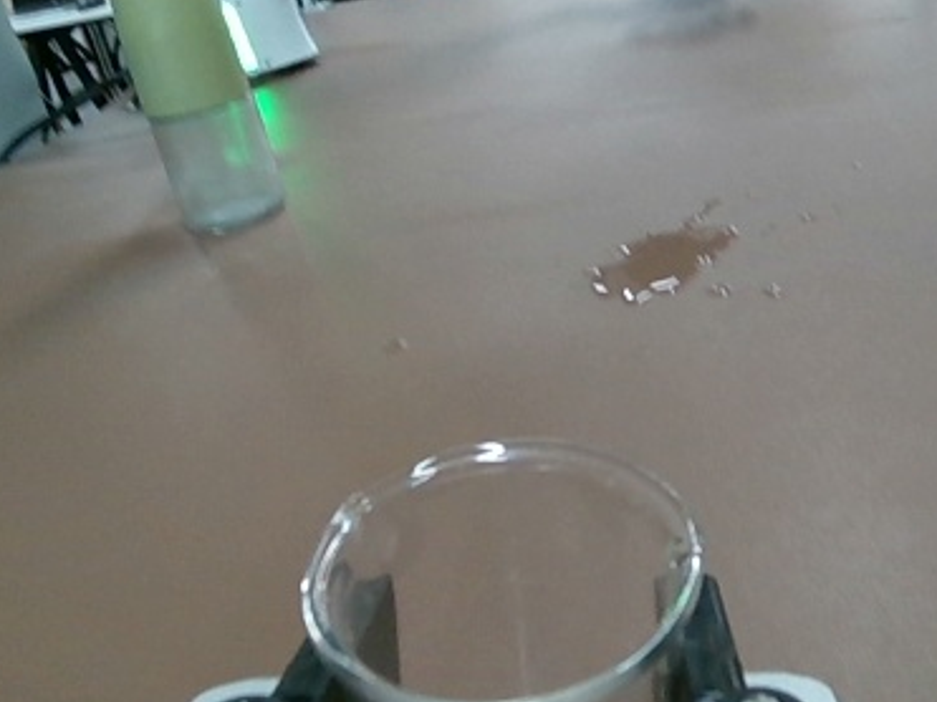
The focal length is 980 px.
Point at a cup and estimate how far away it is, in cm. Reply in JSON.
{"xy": [534, 564], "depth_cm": 15.2}
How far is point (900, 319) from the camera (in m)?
0.405
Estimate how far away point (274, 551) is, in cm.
33.6
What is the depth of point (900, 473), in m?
0.315
